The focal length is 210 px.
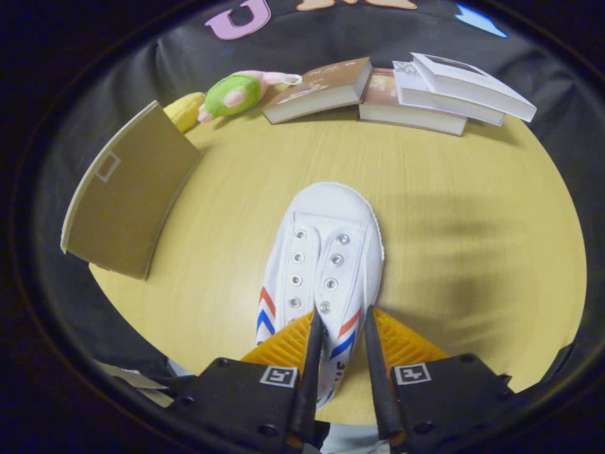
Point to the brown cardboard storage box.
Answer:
(120, 196)

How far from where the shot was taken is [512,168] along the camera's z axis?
0.168m

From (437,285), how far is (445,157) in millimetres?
188

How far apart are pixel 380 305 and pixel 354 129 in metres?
0.272

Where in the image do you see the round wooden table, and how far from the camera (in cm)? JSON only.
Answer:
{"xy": [472, 190], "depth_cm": 18.1}

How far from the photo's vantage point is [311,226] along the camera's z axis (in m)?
0.170

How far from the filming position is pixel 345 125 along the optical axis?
0.281m

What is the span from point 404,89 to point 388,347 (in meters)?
0.327

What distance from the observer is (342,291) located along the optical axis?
139 mm

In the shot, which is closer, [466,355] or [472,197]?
[466,355]

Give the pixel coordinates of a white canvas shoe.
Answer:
[328, 218]

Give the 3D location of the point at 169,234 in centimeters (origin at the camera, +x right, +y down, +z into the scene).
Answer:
(-22.6, 1.1, 29.6)

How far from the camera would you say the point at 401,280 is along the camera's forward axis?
17.3cm

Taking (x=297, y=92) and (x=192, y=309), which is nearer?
(x=192, y=309)

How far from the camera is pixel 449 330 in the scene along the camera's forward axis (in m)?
0.135

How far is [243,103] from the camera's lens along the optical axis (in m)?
0.342

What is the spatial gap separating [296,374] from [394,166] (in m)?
0.254

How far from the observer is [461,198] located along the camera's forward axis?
182 millimetres

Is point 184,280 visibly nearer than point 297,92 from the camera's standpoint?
Yes

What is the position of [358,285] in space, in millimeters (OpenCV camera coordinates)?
(40, 48, 140)
